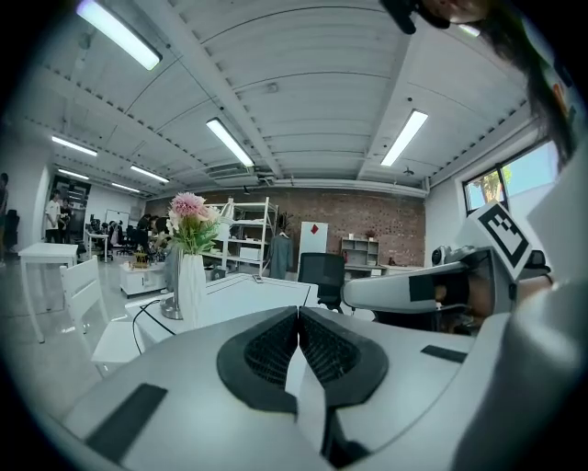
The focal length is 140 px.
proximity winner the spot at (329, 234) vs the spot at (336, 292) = the spot at (336, 292)
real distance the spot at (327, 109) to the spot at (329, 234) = 8 ft
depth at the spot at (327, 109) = 5 ft
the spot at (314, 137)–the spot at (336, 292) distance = 8 ft
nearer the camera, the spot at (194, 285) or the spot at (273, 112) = the spot at (194, 285)
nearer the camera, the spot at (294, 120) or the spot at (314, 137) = the spot at (294, 120)
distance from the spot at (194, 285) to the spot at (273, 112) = 7 ft
